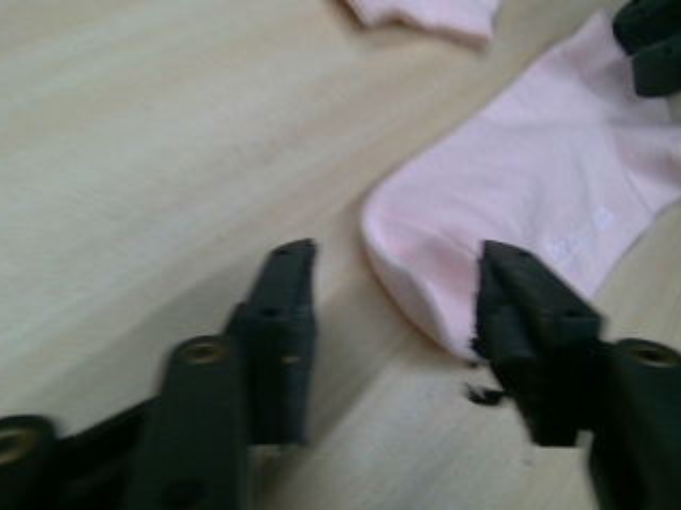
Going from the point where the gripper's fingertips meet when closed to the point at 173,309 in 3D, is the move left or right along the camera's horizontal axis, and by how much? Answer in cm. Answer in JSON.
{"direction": "left", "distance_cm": 5.5}

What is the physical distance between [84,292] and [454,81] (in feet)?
0.484

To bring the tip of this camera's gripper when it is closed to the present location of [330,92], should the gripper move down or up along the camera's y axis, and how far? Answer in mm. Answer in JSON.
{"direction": "up", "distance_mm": 63}

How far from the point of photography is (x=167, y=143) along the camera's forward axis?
13.2 centimetres

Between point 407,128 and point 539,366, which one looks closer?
point 539,366

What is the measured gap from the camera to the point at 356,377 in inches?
4.93

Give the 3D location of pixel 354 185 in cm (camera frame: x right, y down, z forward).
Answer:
(0.5, -2.2, 14.7)

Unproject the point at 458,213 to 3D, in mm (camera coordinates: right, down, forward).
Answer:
(34, -12, 133)

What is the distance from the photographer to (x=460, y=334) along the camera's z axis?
126 mm

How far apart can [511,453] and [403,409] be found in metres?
0.036

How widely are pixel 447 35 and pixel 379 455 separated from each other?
0.530ft

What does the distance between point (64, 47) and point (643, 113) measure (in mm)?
237

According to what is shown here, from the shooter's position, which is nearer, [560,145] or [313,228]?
[313,228]

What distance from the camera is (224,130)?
0.139 meters

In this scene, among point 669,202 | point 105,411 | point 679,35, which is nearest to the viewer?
point 105,411

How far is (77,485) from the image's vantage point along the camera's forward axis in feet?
0.204

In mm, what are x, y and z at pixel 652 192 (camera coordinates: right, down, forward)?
(136, -27, 195)

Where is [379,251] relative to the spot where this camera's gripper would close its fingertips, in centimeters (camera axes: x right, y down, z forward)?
(-0.3, -0.8, 1.8)

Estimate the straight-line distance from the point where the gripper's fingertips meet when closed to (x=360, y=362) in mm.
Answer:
27

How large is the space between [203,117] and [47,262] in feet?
0.190

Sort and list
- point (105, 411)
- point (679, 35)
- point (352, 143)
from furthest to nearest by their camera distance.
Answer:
point (679, 35), point (352, 143), point (105, 411)

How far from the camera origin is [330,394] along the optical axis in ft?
0.398

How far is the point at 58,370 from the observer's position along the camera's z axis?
0.343 ft

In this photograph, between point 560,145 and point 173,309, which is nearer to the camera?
point 173,309

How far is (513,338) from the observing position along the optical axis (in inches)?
3.04

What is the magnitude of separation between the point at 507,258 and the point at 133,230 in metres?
0.092

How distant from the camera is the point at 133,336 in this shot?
0.366ft
